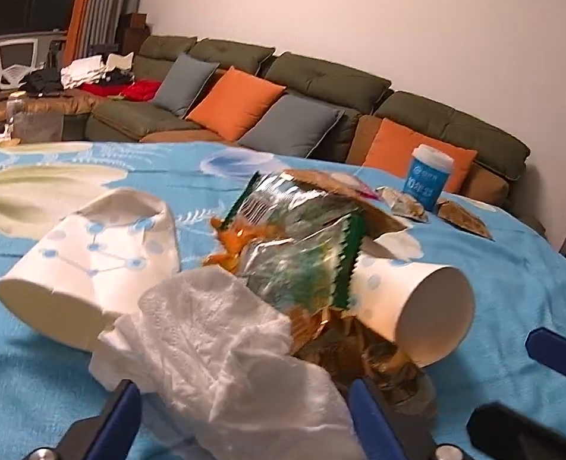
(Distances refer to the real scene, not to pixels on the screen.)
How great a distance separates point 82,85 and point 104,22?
1116 mm

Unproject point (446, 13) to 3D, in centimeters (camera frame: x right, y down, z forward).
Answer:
(80.9, -108.2, 142.4)

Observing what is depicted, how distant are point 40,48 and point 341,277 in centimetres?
470.6

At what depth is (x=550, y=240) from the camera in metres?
1.286

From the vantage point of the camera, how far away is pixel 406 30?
1.575 m

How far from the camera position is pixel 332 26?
183.1 centimetres

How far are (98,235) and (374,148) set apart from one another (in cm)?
137.2

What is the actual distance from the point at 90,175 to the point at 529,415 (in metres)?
0.378

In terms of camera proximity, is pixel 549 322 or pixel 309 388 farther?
pixel 549 322

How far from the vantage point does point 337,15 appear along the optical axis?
1.798m

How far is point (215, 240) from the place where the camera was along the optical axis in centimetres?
23.9

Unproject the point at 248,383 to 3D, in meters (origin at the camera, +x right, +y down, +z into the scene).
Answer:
(-0.009, 0.043, 0.096)

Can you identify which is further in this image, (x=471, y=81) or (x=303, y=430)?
(x=471, y=81)

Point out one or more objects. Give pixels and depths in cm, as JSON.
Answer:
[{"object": "crumpled white tissue", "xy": [242, 374], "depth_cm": 9.6}]

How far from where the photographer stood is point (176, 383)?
0.318ft

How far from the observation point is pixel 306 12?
1.912 metres

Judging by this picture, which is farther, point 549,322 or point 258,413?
point 549,322

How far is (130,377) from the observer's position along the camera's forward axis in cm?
10.5
